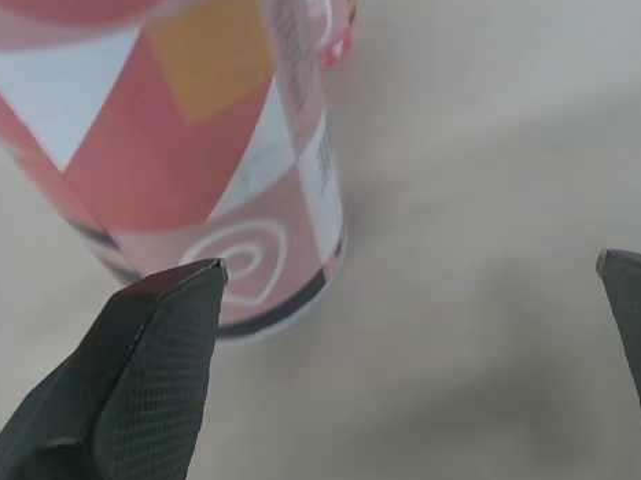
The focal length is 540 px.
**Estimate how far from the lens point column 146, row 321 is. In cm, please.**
7.1

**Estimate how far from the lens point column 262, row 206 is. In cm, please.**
12.2

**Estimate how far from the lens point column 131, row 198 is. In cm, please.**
10.6

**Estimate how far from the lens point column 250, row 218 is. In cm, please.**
12.3

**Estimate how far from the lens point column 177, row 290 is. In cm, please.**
8.4

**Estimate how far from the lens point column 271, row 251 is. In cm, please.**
13.4

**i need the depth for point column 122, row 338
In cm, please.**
6.8

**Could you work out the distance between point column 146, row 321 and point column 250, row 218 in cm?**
5.4

